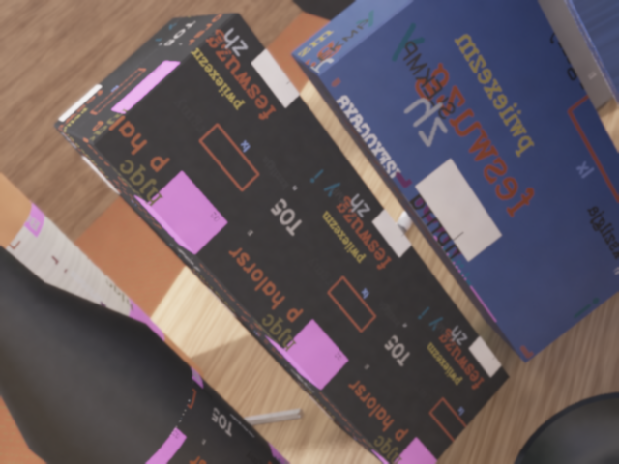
real distance pixel (x=552, y=165) to the box @ (x=285, y=235): 12 cm.
viewer distance to the box @ (x=285, y=235): 30 cm.
pixel (x=138, y=246) to pixel (x=396, y=418) dist: 315 cm.
lens-to-pixel (x=555, y=268) distance: 36 cm.
pixel (x=552, y=165) z distance from camera: 34 cm.
